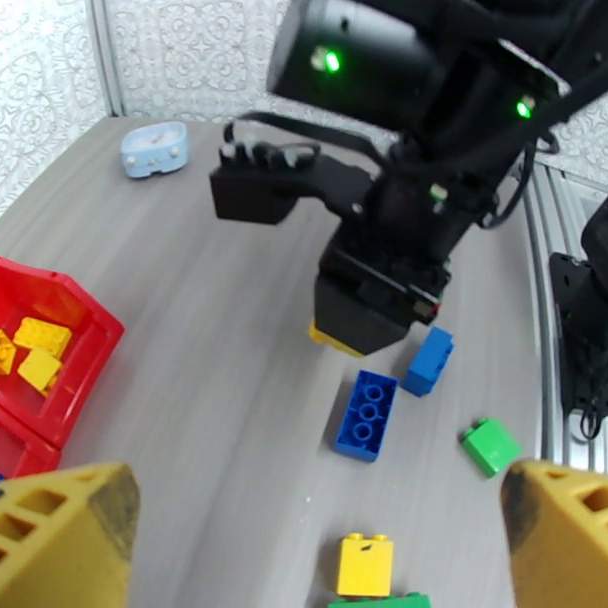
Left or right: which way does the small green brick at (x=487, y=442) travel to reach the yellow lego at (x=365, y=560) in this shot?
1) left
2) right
1)
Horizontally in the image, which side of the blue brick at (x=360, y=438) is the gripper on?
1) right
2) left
2)
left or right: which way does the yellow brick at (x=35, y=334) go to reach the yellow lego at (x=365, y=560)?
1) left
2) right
2)
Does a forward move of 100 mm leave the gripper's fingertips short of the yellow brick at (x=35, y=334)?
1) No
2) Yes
2)
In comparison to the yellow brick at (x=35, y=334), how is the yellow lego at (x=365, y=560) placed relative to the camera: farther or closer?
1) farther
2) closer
2)
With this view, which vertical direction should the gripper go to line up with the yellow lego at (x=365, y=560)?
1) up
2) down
2)
